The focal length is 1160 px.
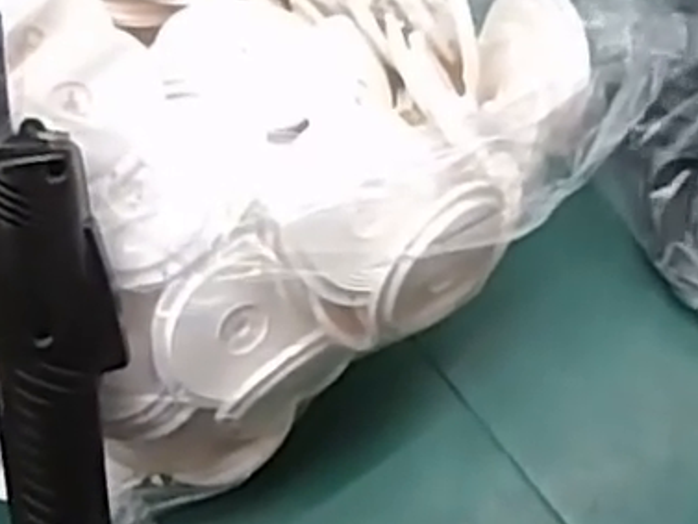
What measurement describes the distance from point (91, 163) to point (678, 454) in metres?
0.30

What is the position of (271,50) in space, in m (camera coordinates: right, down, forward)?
(-0.030, -0.081, 0.449)

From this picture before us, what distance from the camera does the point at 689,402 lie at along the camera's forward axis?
0.55m

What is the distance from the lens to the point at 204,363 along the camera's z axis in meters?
0.42

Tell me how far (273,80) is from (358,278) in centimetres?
8.8

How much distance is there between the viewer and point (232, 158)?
41.3cm

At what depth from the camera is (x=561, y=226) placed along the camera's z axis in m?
0.57

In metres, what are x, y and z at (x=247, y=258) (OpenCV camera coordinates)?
(-0.035, -0.001, 0.394)

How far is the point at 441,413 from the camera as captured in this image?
539 millimetres

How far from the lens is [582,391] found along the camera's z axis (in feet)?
1.80

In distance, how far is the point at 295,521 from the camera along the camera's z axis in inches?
19.97

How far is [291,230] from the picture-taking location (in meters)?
0.39

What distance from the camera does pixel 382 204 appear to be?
16.04 inches

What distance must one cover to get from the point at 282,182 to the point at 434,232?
0.06 m

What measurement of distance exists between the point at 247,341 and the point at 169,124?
8.4 centimetres

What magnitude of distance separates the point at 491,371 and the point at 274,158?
0.19 metres

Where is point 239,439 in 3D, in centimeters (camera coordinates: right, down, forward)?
(-4.7, 7.6, 49.0)

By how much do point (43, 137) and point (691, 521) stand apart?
13.08 inches
